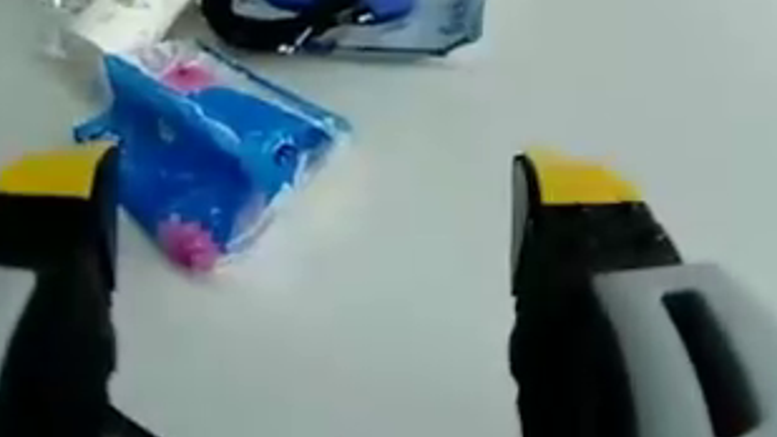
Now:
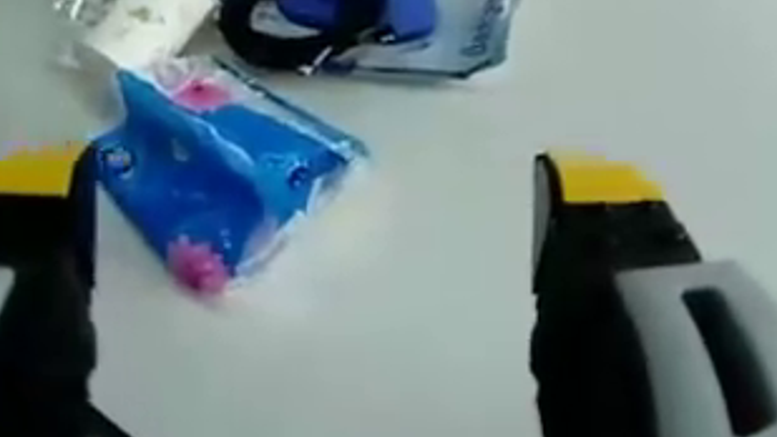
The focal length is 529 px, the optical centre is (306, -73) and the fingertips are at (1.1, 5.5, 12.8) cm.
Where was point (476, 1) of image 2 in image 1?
out of view
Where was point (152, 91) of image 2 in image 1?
[138, 74]
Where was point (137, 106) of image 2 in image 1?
[124, 90]
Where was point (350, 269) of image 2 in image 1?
[335, 243]
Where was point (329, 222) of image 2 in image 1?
[314, 197]
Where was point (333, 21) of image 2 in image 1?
[312, 3]
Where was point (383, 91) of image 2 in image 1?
[363, 69]
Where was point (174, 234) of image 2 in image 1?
[165, 214]
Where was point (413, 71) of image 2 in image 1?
[392, 49]
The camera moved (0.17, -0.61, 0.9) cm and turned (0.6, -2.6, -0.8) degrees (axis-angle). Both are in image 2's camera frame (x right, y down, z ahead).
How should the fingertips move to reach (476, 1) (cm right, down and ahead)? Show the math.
Match in image 1: out of view, so can't triangulate
Depth by eye ≈ 31.9 cm
Right of the camera ≈ 10.7 cm
Down from the camera ≈ 4.6 cm
Offset = (right, down, depth) - fingertips = (10.7, 4.6, 31.9) - (1.1, 5.5, 12.8) = (9.6, -0.9, 19.1) cm
Between the fingers? no
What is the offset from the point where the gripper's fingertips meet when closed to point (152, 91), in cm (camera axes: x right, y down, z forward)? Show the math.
Match in image 1: (138, 74)
Lens distortion: too large to triangulate
Depth by eye ≈ 26.6 cm
Right of the camera ≈ -8.3 cm
Down from the camera ≈ 8.8 cm
Offset = (right, down, depth) - fingertips = (-8.3, 8.8, 26.6) - (1.1, 5.5, 12.8) = (-9.4, 3.3, 13.8) cm
Between the fingers? no
